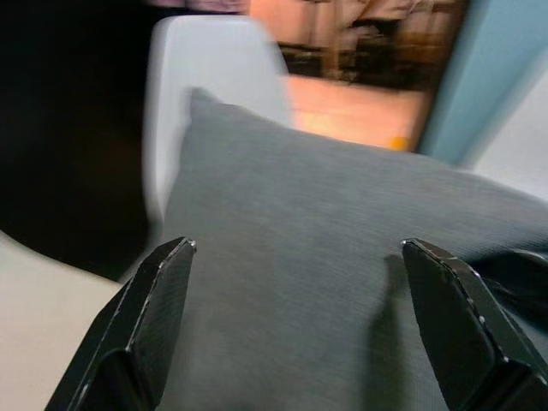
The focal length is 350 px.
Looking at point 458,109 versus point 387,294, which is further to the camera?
point 458,109

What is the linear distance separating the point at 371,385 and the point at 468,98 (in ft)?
3.153

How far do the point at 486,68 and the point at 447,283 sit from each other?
0.996 m

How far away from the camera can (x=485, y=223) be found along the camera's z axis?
0.418 feet

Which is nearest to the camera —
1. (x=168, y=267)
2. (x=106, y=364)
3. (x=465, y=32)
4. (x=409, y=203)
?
(x=106, y=364)

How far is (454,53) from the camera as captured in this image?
0.864m

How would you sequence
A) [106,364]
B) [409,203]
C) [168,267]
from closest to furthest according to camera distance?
[106,364], [168,267], [409,203]

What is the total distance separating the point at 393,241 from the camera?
0.428 feet

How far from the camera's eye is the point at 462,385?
0.253 ft

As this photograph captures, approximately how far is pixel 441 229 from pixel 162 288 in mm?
98

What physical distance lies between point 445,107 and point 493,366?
96.3cm

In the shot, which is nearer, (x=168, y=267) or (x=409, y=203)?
(x=168, y=267)

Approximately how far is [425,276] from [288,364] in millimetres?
61

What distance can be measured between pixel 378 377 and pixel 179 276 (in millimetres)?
74

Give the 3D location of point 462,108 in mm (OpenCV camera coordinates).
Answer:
(482, -250, 895)

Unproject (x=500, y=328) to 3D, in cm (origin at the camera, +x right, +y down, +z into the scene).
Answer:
(4.6, 2.5, 7.1)

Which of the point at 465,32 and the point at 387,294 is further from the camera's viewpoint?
the point at 465,32

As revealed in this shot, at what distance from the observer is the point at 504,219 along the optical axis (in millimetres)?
130

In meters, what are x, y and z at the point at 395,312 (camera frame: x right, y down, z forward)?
(0.039, 0.035, 0.114)

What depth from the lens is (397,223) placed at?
136mm

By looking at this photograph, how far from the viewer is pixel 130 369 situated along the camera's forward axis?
0.068 meters

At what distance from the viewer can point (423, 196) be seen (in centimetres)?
14.0

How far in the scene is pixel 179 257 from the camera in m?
0.101
